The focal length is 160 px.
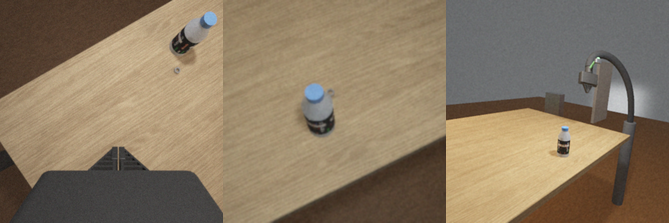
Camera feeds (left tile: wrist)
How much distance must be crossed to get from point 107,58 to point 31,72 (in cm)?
84.2

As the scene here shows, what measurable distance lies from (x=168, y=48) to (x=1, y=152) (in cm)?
84.1

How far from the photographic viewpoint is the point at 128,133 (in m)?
0.420

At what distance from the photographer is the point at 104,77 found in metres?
0.422

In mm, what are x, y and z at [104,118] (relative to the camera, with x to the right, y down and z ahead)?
(-19, 18, 415)

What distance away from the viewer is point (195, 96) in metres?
0.449

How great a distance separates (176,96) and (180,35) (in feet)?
0.524

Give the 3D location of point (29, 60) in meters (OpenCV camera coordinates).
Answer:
(-0.556, -0.345, 1.071)

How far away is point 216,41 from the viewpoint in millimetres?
467

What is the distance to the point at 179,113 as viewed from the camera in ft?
1.442

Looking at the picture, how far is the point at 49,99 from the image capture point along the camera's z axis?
40.3 centimetres

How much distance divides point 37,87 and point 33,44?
0.857m

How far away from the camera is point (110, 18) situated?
115.2 cm

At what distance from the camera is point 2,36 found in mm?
1062

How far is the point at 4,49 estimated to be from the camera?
41.67 inches

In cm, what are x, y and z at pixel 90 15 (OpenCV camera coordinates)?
(-15.3, -69.9, 113.7)
